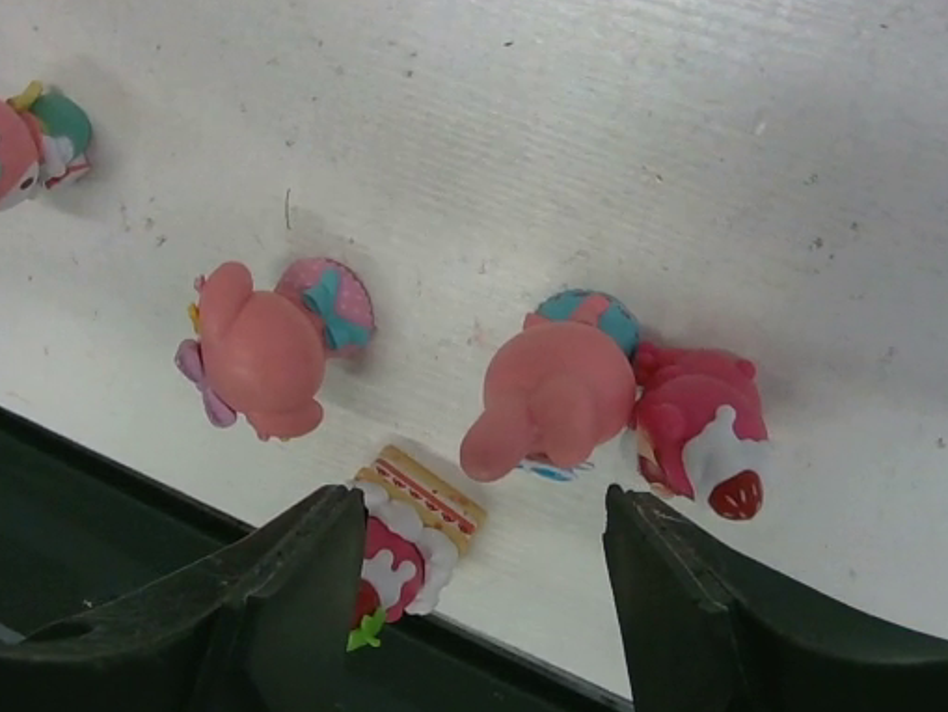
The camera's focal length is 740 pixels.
Should the end effector go left or right so it's aligned with the strawberry cake toy at (401,535)?
=> left
Still short of the strawberry cake toy at (401,535) after the jaws advance 20 millimetres straight ahead?
=> yes
